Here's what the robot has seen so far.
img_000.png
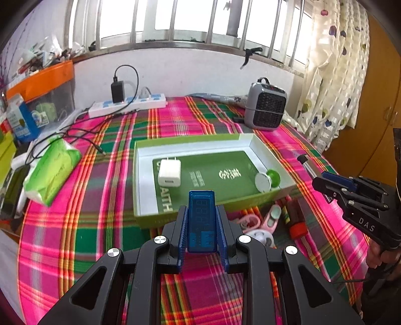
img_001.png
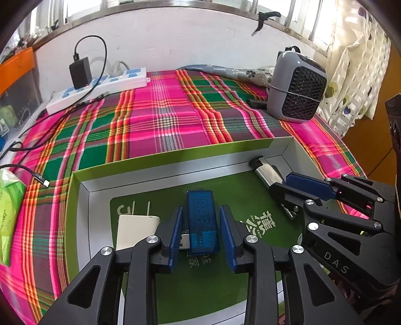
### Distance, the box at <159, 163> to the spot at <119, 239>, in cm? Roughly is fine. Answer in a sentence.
In the real scene, the box at <159, 163> and the spot at <119, 239> are separated by 7 cm, point to point.

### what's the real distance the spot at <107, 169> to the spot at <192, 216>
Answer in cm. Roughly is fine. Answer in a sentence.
The distance of the spot at <107, 169> from the spot at <192, 216> is about 8 cm.

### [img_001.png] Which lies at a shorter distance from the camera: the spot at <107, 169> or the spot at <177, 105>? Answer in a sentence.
Comparing the spot at <107, 169> and the spot at <177, 105>, the smaller distance from the camera belongs to the spot at <107, 169>.

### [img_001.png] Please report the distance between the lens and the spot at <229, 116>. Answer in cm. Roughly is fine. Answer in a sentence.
From the look of it, the spot at <229, 116> is 22 cm from the camera.

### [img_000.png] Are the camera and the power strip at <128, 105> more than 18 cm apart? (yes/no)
yes

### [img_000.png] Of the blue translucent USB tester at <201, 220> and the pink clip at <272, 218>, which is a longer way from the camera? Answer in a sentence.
Comparing the blue translucent USB tester at <201, 220> with the pink clip at <272, 218>, the object at greater depth is the pink clip.

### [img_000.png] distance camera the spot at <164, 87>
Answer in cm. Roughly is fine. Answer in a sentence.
Looking through the camera, the spot at <164, 87> is about 51 cm away.

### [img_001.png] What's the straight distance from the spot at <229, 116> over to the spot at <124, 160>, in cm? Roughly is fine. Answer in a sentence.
A string stretched from the spot at <229, 116> to the spot at <124, 160> would measure 17 cm.

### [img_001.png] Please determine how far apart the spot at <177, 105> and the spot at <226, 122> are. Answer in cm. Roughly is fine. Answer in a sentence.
The spot at <177, 105> and the spot at <226, 122> are 9 cm apart.

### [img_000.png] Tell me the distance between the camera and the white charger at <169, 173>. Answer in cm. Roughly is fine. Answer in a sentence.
The white charger at <169, 173> lies at roughly 22 cm from the camera.

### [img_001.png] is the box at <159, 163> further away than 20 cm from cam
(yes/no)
no

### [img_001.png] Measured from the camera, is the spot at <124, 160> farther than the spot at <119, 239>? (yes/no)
yes

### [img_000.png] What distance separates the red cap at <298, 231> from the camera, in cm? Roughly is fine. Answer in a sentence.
The red cap at <298, 231> is at a depth of 17 cm.

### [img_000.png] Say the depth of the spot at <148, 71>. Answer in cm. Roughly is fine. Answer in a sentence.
Seen from the camera, the spot at <148, 71> lies at a depth of 46 cm.

